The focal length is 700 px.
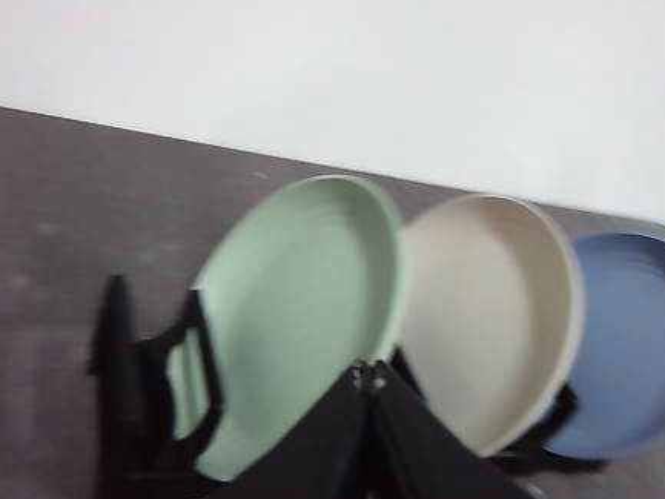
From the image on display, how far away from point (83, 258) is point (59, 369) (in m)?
0.12

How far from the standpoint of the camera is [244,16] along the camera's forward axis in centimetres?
71.3

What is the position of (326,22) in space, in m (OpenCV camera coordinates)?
(-0.006, -0.242, 0.742)

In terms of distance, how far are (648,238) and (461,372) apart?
22.2cm

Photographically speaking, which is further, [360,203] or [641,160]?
[641,160]

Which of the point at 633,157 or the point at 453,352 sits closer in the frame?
the point at 453,352

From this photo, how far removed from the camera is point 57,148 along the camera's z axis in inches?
26.79

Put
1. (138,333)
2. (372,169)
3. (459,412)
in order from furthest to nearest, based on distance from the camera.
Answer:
(372,169), (138,333), (459,412)

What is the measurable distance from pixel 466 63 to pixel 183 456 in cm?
58.7

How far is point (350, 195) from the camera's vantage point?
45.1 centimetres

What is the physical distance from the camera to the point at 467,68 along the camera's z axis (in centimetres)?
83.1

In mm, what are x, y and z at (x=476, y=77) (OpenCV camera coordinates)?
(176, -211, 843)

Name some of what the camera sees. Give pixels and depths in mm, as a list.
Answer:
- rack (135, 380): 387 mm
- green plate (295, 321): 456 mm

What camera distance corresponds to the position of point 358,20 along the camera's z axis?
0.75 m

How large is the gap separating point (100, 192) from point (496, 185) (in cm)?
54.8

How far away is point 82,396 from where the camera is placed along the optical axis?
0.46 meters

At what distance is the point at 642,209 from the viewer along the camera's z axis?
110.1 cm

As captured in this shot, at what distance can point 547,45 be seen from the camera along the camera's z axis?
845 millimetres
